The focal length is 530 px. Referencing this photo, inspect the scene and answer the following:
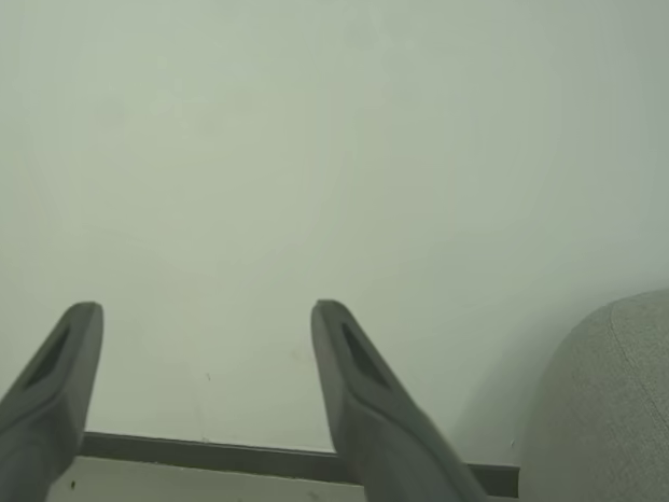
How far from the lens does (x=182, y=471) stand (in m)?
0.732

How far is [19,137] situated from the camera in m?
0.558

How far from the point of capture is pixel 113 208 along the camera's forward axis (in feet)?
1.910

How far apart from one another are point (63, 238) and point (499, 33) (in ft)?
1.649

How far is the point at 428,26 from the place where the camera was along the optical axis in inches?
18.88

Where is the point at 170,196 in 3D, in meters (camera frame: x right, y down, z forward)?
(-0.179, -0.061, 0.569)

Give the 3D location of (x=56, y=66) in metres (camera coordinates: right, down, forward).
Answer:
(-0.285, -0.194, 0.522)

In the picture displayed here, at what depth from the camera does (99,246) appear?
1.986 ft

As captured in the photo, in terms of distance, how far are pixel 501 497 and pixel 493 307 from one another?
26.2cm

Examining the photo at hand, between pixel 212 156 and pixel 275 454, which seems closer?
pixel 212 156

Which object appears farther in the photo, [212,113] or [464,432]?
[464,432]

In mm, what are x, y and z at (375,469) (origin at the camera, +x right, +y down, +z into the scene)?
(6, 33, 79)

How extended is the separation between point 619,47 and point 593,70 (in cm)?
2.3

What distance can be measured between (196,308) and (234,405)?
6.03 inches

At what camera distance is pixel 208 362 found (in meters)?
0.660

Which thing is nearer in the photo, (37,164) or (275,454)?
(37,164)

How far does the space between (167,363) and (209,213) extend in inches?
9.04

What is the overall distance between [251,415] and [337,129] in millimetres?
388

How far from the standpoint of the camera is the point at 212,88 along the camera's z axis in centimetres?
51.8

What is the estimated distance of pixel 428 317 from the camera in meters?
0.595

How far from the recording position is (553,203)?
528 mm
